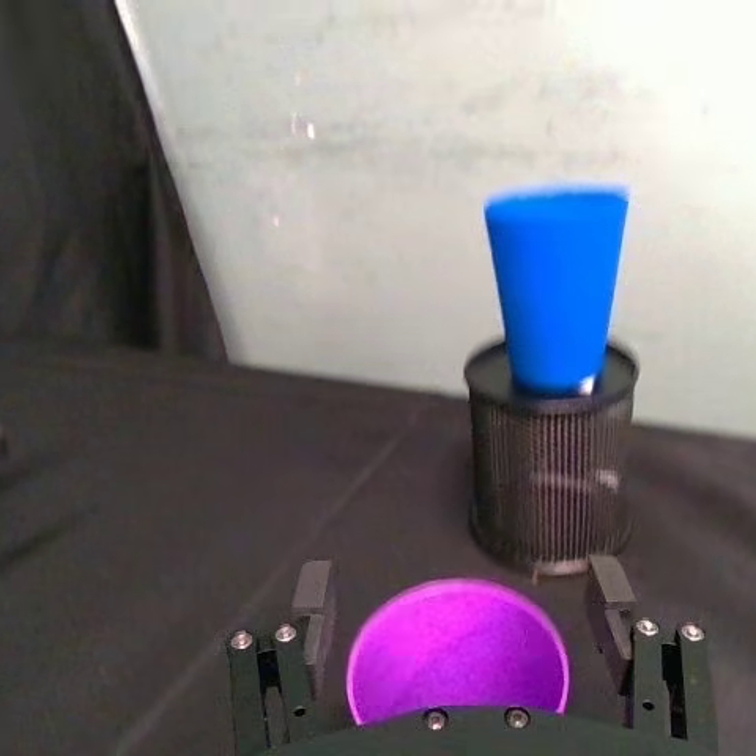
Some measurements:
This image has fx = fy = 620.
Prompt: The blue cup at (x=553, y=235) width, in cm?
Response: I'd say 5.0 centimeters.

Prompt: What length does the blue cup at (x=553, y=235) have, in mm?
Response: Maybe 101 millimeters.

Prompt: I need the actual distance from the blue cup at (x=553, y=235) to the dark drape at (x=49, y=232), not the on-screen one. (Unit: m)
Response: Estimated: 0.724 meters.

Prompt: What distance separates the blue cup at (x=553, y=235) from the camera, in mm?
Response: It's 250 millimeters away.

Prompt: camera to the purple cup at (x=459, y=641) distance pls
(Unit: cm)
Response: It's about 20.9 centimeters away.

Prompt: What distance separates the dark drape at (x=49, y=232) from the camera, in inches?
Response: Estimated at 29.7 inches.

